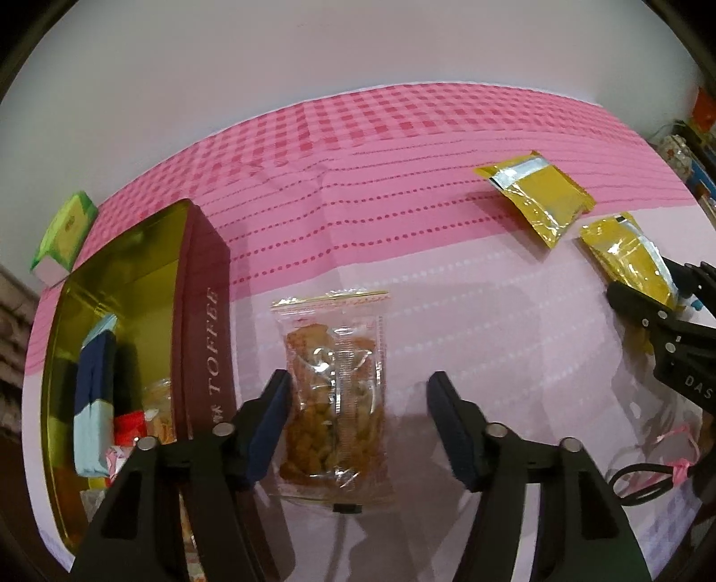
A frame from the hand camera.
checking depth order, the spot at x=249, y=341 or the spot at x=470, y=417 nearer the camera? The spot at x=470, y=417, it seems.
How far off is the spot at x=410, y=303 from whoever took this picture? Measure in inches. 5.6 inches.
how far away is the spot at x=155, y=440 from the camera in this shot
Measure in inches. Looks like 2.4 inches.
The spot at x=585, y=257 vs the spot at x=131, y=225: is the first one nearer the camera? Yes.
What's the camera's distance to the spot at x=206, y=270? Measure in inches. Its depth is about 5.6 inches.
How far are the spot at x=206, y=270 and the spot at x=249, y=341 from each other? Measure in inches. roughly 1.9 inches
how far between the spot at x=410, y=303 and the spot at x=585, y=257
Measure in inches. It's about 5.3 inches.
